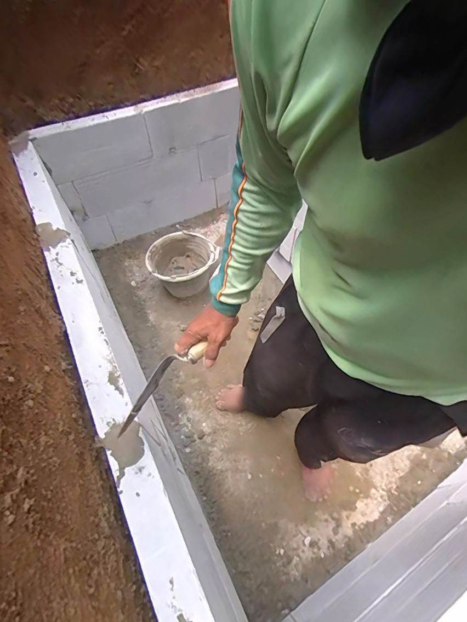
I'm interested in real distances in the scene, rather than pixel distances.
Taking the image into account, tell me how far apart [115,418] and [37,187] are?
32.29 inches

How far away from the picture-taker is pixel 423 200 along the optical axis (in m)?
0.20

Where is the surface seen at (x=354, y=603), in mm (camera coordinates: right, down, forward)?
(251, 606, 670)

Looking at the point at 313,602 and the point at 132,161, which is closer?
the point at 313,602

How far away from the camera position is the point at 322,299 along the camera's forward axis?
0.39m

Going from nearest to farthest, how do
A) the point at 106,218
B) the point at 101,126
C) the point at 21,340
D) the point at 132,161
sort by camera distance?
the point at 21,340 → the point at 101,126 → the point at 132,161 → the point at 106,218

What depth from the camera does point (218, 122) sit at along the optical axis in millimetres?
1511

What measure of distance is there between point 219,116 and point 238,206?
1277 mm

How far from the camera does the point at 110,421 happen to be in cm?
61.2

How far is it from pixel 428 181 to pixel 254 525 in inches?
43.76

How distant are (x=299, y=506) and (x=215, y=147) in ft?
5.08

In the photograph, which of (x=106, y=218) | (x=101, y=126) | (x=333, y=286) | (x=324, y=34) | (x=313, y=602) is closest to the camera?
(x=324, y=34)

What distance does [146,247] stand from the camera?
1.72 m

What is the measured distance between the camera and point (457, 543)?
0.61 m

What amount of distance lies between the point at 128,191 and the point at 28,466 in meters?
1.35

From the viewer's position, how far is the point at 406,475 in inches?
42.30

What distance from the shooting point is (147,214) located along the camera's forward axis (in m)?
1.63

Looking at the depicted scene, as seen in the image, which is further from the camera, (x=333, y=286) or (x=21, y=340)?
(x=21, y=340)

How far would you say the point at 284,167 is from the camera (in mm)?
350

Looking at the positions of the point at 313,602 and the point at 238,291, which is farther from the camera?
the point at 313,602

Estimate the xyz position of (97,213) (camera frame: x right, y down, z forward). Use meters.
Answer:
(-0.634, -0.457, 1.511)

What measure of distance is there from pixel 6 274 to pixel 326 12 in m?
0.62

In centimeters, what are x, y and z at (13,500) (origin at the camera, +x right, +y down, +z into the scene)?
(-23.9, 20.7, 35.2)
